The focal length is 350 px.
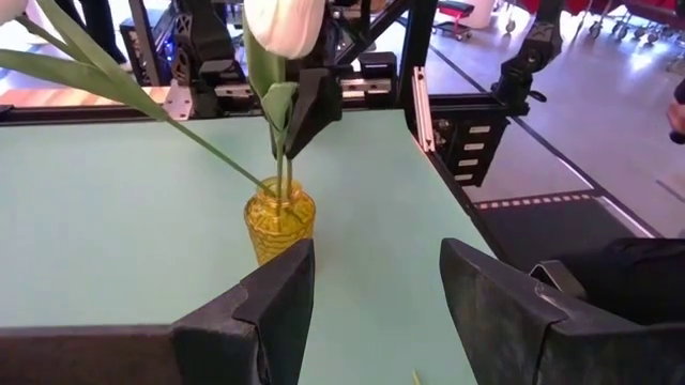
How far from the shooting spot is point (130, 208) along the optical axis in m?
0.439

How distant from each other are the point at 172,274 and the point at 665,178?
9.019 ft

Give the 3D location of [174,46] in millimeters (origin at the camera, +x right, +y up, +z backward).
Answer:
(-266, 233, -536)

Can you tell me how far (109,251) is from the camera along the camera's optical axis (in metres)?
0.386

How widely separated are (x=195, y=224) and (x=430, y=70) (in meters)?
3.052

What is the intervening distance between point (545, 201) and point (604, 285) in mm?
1192

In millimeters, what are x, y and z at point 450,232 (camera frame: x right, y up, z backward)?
(136, -48, -451)

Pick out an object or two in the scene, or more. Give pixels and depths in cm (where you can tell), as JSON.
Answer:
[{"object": "white tulip bud", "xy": [284, 27], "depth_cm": 14.2}, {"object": "yellow glass vase", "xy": [279, 218]}, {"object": "green table", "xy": [119, 215], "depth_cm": 42.8}]

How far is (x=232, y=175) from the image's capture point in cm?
50.1

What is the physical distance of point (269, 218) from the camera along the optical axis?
340 millimetres

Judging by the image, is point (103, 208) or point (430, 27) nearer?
point (103, 208)

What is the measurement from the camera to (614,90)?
3.137m

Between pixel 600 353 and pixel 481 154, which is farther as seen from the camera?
pixel 481 154

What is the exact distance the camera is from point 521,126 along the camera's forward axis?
248.5 cm

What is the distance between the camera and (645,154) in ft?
7.514

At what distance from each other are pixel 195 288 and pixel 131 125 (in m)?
0.361

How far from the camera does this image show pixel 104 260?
1.237 ft

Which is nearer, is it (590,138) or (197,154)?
(197,154)
